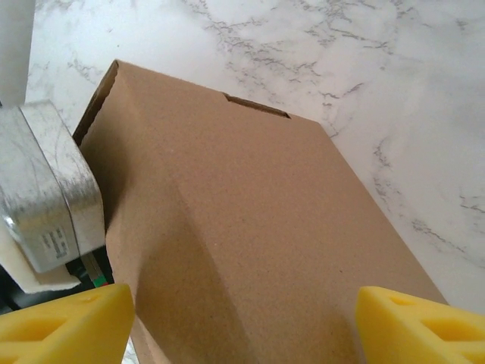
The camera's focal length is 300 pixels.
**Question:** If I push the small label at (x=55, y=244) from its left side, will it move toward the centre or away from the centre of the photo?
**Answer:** toward the centre

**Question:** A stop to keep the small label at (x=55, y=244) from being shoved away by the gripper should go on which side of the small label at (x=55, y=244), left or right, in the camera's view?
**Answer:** left

